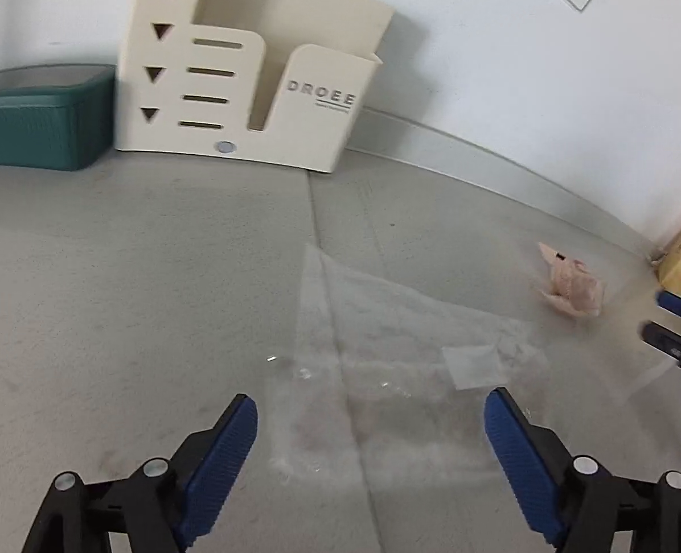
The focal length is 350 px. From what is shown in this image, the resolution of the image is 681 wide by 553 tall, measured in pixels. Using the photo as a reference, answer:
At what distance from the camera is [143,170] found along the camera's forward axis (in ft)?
0.803

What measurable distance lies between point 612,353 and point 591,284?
0.282ft

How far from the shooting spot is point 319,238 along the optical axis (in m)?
0.257

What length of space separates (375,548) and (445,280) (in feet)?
0.671

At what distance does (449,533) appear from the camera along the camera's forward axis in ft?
0.446

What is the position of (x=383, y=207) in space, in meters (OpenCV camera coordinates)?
(0.039, -0.064, 0.317)

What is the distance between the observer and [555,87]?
346 millimetres

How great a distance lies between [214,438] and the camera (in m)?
0.081

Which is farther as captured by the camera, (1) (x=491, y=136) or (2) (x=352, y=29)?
(1) (x=491, y=136)

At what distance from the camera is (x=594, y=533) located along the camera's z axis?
40mm

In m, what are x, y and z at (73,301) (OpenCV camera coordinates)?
(-0.151, 0.010, 0.156)

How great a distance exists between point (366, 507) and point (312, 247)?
171mm

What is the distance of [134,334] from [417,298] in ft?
0.610

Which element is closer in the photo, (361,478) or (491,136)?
(361,478)

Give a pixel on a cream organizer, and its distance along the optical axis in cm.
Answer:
(253, 89), 23.9 cm

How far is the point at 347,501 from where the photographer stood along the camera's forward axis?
13.8 centimetres

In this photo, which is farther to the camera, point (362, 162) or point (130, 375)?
point (362, 162)

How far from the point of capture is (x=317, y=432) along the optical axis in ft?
0.519

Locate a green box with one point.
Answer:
[25, 120]

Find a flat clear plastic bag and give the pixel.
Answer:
[401, 356]
